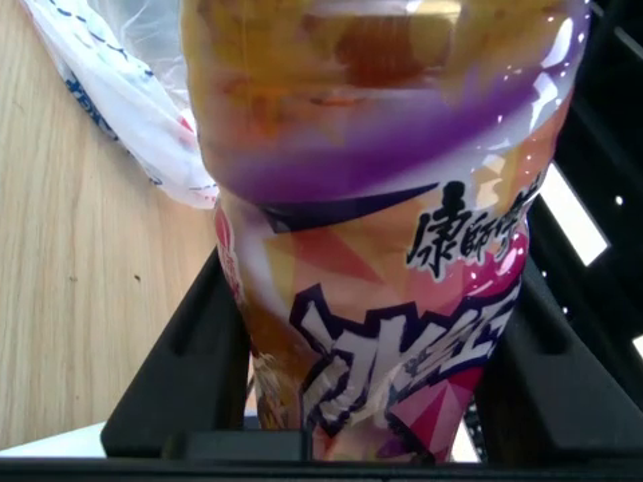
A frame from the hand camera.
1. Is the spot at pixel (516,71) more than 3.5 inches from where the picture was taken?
no
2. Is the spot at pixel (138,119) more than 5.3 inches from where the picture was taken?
yes
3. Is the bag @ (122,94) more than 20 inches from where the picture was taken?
no
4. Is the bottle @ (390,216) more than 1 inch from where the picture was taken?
yes
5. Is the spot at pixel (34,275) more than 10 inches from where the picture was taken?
no
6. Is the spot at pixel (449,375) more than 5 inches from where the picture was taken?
no
